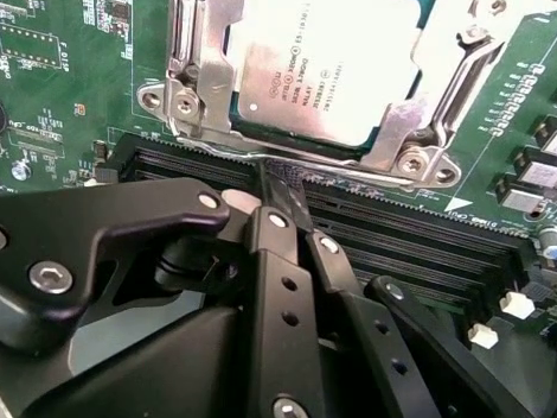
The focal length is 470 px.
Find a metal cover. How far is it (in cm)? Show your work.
Pixel: (332, 38)
Opposite edges: (250, 40), (415, 77)
Span in the image = sqrt((415 - 250)**2 + (77 - 40)**2) = 169 px
True span ~ 4.3 cm
Depth = focal length * true span / span in the image = 470 * 4.3 / 169 = 12.0 cm
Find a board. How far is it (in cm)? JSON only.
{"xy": [51, 20], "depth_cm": 13.7}
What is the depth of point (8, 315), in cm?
6.6
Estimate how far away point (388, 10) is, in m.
0.11
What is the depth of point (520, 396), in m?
0.17
